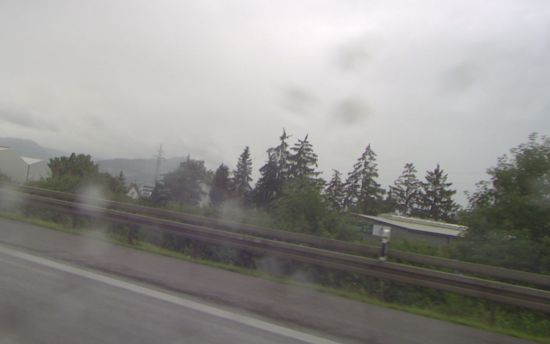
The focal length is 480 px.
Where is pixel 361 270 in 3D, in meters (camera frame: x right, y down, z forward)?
(1.57, 1.75, 9.18)

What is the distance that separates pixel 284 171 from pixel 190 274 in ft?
201

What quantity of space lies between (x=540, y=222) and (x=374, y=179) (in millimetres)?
62085

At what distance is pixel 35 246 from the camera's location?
8596 mm

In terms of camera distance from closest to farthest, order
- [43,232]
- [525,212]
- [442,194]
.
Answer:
[43,232]
[525,212]
[442,194]

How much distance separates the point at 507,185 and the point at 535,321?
4.50 m

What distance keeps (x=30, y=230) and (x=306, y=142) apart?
59.3 m

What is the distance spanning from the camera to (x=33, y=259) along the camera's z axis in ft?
24.4

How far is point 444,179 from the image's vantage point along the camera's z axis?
78872 millimetres

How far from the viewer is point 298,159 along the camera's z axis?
6926 centimetres

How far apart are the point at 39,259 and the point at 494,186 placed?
14.8 metres

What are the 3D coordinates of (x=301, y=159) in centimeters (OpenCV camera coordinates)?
(339, -164, 6718)

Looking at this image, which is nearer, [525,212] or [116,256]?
[116,256]

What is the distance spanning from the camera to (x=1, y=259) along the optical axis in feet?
23.4

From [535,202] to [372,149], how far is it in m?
62.1

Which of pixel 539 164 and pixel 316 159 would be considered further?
pixel 316 159

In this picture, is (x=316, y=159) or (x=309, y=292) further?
(x=316, y=159)

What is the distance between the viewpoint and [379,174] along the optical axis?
73994 mm

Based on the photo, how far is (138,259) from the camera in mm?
9249

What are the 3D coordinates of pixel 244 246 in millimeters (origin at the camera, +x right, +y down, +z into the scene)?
(-659, 1513, 10134)

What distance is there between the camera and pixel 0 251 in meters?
7.67

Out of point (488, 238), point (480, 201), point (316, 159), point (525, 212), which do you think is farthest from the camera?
point (316, 159)

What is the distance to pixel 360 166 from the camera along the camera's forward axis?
250 feet
